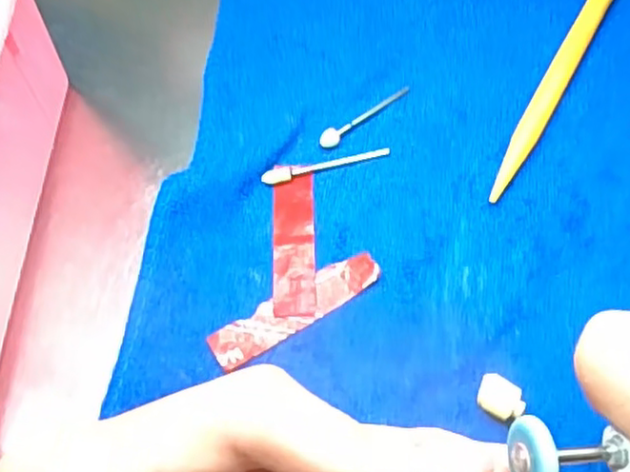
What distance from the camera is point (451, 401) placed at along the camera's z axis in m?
0.200

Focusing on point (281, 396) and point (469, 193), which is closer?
point (281, 396)

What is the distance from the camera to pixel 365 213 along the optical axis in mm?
233

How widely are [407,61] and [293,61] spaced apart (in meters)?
0.046

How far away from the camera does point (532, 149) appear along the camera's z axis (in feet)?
0.775

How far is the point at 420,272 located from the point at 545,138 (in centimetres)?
7.1

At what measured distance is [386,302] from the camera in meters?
0.217

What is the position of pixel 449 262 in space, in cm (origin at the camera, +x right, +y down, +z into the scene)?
(4.5, 0.9, 22.2)

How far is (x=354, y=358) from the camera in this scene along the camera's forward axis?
0.689 ft

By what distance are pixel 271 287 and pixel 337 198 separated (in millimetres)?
41

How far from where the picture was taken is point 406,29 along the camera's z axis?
0.275 metres

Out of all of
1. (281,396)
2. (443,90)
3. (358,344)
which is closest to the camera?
(281,396)

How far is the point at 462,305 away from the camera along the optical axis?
0.214m

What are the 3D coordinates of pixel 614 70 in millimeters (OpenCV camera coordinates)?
(117, -64, 256)

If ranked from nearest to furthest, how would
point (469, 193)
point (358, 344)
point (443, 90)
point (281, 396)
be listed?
point (281, 396), point (358, 344), point (469, 193), point (443, 90)

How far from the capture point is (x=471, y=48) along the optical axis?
0.268m

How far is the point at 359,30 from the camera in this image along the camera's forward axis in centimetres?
27.7

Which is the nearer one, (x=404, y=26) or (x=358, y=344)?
(x=358, y=344)

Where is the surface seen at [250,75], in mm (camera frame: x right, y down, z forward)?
(-26, -64, 268)

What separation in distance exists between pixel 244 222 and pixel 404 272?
59 millimetres

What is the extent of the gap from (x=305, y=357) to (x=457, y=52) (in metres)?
0.139

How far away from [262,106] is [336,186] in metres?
0.049

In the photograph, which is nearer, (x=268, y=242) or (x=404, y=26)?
(x=268, y=242)
